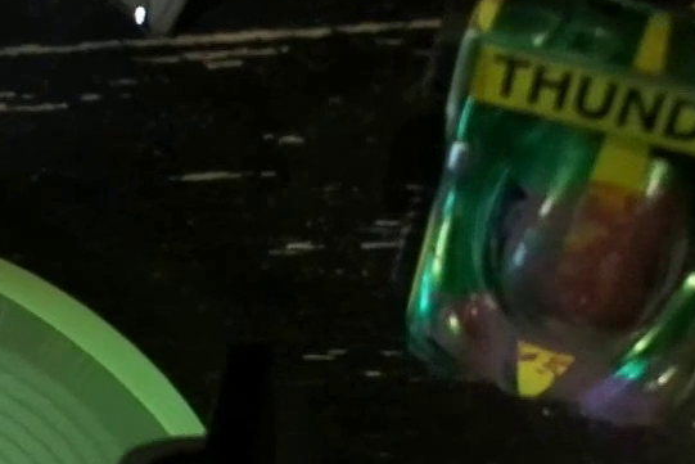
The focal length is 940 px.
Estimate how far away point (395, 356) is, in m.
0.21
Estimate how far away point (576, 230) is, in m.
0.14
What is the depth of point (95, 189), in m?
0.21
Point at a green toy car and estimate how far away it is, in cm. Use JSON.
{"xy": [642, 126], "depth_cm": 12.9}
